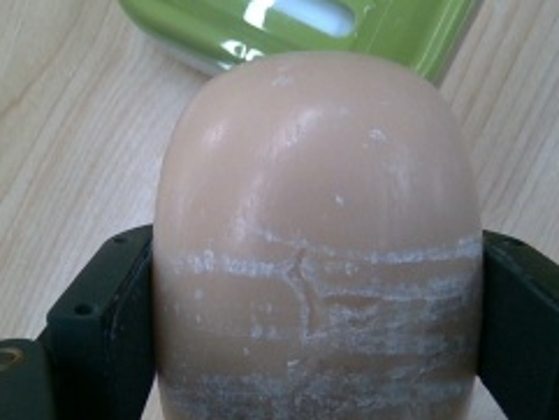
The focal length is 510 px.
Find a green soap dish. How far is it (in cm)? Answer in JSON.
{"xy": [323, 17], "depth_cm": 15.1}
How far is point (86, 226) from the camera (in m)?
0.172
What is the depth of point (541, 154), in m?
0.160
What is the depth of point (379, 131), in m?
0.070
